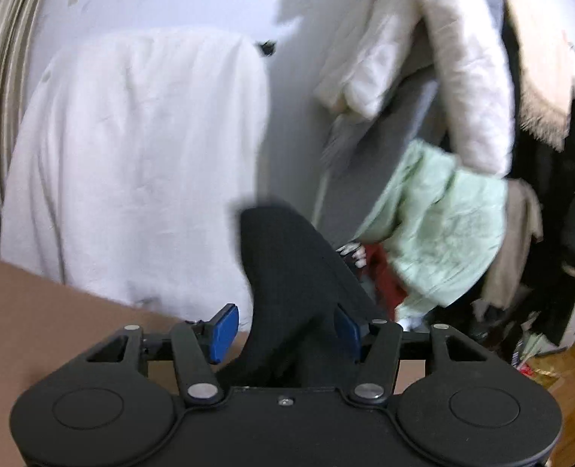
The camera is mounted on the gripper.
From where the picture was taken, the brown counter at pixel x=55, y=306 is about 14.6 in away.
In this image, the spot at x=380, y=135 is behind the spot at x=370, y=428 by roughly 18.7 in.
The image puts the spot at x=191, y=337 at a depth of 3.3 in.
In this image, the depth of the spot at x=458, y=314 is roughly 37.3 in.
